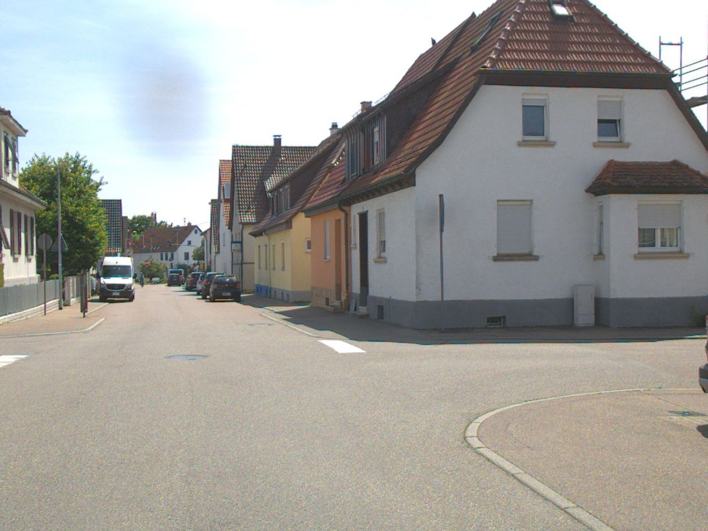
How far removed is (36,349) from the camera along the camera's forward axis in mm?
16854

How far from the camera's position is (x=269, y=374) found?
1274cm

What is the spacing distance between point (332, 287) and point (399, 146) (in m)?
7.41

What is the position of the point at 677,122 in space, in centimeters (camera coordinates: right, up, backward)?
(867, 364, -2313)

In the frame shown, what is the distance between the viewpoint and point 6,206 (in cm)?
3137

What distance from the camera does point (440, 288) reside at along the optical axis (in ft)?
71.0

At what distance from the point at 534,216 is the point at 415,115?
582 cm

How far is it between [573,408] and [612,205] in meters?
12.9

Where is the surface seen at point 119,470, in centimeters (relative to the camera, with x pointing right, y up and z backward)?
(-184, -153, -658)

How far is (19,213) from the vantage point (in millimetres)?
34184

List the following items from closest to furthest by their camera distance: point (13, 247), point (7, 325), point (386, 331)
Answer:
point (386, 331)
point (7, 325)
point (13, 247)

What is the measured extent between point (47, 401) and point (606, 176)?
1631 centimetres

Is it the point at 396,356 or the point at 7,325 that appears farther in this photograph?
the point at 7,325

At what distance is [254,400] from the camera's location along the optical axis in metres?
10.2

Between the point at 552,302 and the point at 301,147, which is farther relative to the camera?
the point at 301,147

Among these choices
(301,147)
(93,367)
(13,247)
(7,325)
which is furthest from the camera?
(301,147)

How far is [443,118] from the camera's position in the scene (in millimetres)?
22628

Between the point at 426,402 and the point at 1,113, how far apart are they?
26107mm

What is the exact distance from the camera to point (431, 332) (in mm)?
20899

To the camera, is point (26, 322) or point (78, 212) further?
point (78, 212)

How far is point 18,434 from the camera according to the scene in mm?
7903

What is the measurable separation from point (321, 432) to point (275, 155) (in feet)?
200

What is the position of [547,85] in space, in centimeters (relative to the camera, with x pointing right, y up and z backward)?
(500, 442, -2220)
